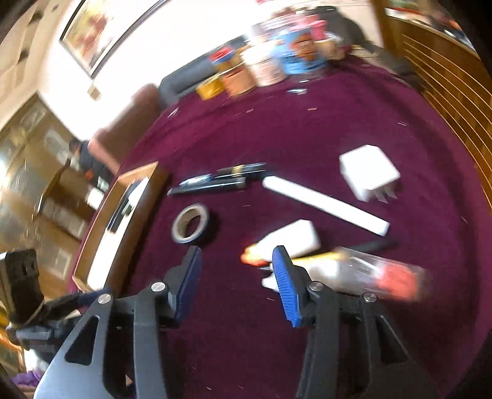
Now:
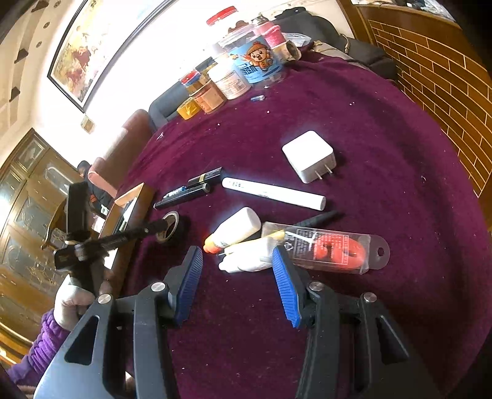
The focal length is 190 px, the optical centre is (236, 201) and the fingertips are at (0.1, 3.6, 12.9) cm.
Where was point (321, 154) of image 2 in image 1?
[384, 174]
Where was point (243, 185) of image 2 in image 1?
[291, 189]
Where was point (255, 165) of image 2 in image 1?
[301, 167]
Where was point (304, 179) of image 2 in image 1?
[361, 197]
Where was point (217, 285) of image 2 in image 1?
[257, 303]
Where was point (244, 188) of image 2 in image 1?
[291, 193]
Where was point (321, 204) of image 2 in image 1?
[384, 230]
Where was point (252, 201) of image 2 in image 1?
[301, 210]
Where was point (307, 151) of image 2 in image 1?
[369, 168]
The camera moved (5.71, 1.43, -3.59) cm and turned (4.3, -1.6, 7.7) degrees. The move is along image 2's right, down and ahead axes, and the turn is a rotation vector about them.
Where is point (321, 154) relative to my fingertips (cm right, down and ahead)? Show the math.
Match in image 1: (384, 174)
Lens distortion: too large to triangulate
Depth ≈ 17.5 cm
Right of the camera ≈ 8.7 cm
Down from the camera ≈ -4.8 cm
Offset = (right, down, depth) - fingertips = (8.7, -4.8, 17.5) - (0.1, 3.6, 12.9) = (8.6, -8.4, 4.6) cm
Would the fingertips close on that exact spot? no
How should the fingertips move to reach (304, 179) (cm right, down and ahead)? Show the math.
Match in image 1: (361, 197)
Lens distortion: too large to triangulate
Depth ≈ 19.1 cm
Right of the camera ≈ 7.2 cm
Down from the camera ≈ -2.3 cm
Offset = (right, down, depth) - fingertips = (7.2, -2.3, 19.1) - (0.1, 3.6, 12.9) = (7.1, -5.9, 6.2) cm
Would the fingertips close on that exact spot? no
